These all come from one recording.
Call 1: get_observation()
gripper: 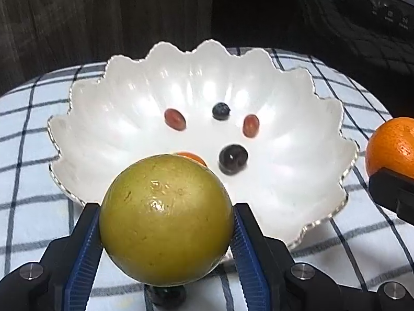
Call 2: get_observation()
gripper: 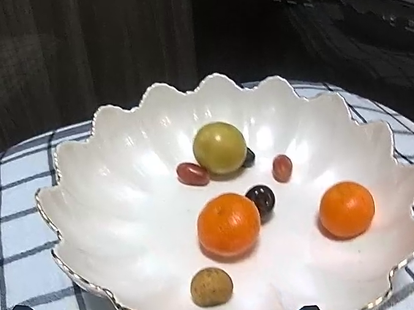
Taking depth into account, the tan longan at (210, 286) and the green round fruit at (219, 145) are 5 inches apart.
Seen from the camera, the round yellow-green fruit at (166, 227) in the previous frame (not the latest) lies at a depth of 4 inches.
